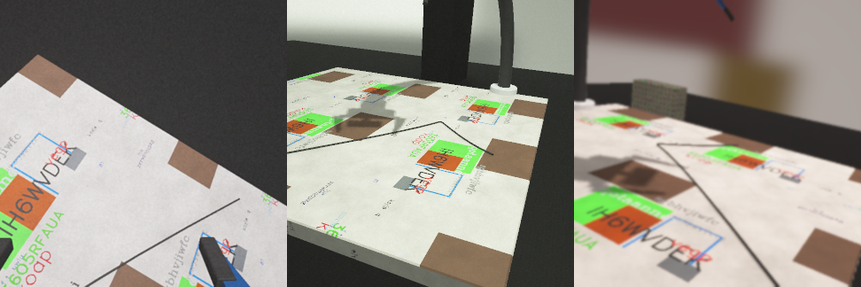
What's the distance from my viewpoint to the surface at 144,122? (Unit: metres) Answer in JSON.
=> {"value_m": 0.50}
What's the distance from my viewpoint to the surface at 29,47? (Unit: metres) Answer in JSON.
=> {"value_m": 1.23}
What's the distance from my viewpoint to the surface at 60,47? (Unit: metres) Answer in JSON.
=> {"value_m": 1.29}
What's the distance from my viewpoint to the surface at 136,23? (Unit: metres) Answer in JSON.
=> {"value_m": 1.56}
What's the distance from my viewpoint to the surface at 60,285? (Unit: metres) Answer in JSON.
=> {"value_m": 0.34}
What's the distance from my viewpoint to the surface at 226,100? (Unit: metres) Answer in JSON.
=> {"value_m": 1.52}
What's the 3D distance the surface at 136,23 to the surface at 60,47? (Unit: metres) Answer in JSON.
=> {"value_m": 0.56}
